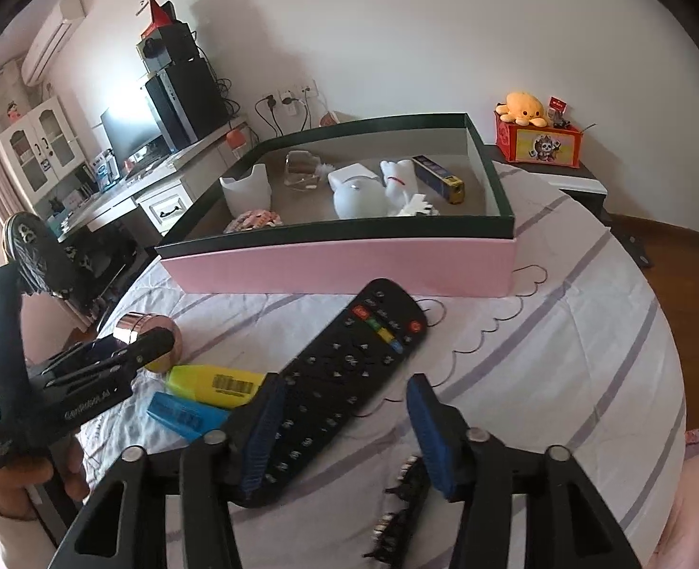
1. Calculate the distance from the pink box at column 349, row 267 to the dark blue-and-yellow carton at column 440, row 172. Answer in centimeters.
14.3
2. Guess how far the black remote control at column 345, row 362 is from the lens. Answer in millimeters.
146
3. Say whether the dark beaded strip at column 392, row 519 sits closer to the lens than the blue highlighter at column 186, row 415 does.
yes
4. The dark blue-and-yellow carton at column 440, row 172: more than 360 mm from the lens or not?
no
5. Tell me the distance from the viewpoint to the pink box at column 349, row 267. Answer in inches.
7.2
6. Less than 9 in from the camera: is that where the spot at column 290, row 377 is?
yes
